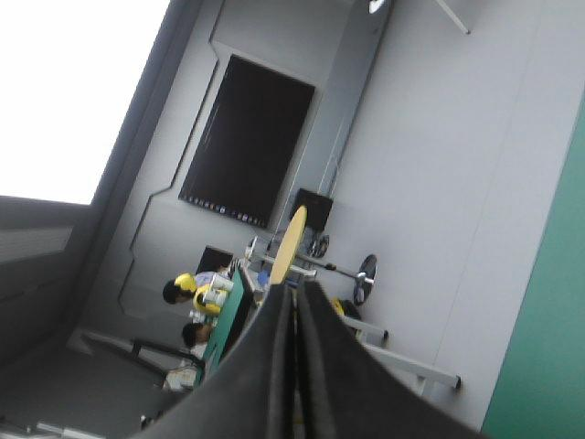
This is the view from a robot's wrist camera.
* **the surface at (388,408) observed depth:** 6.5 centimeters
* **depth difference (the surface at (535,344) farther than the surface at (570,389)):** 8.0 centimeters
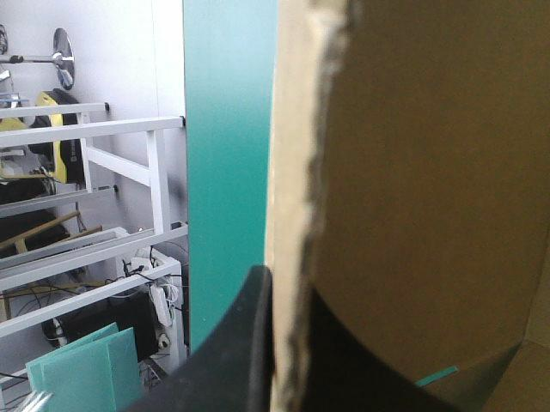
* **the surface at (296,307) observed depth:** 9.1 centimeters
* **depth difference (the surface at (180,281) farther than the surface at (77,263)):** 40.3 centimeters
